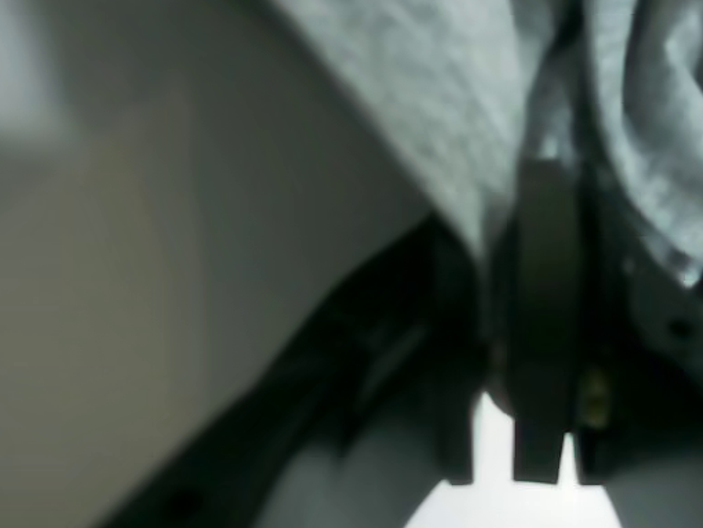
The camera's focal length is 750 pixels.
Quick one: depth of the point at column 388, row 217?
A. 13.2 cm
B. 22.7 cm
A.
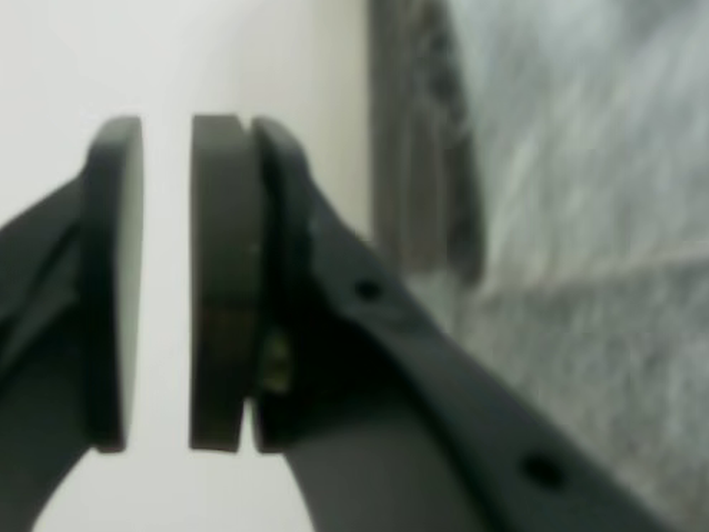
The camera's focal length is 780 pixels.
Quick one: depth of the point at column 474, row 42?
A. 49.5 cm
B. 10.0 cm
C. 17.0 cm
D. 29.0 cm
C.
